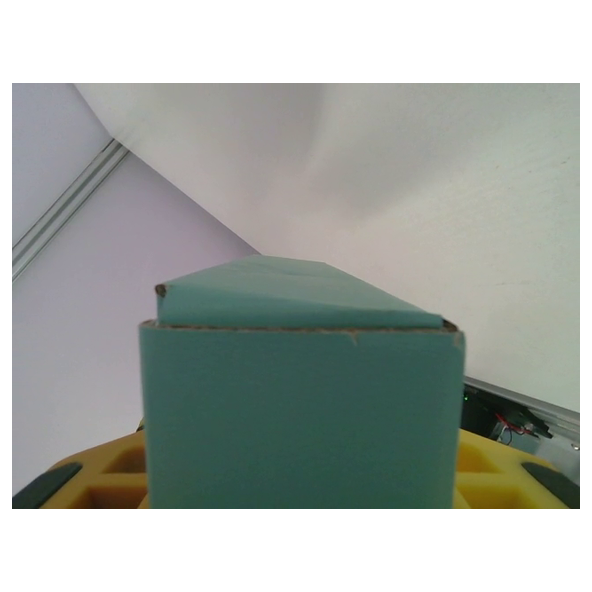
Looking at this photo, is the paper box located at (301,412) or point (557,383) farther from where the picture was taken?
Point (557,383), by depth.
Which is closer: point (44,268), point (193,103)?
Going with point (193,103).
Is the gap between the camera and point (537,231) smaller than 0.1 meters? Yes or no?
No.
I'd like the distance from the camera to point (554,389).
Maybe 0.326 meters.
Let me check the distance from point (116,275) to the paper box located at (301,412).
approx 0.713 meters
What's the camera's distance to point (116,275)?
It's roughly 0.667 meters from the lens.
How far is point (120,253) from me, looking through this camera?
0.674 meters, roughly.
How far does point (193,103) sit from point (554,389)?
About 0.422 meters apart.
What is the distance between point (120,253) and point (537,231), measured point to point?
roughly 0.690 meters
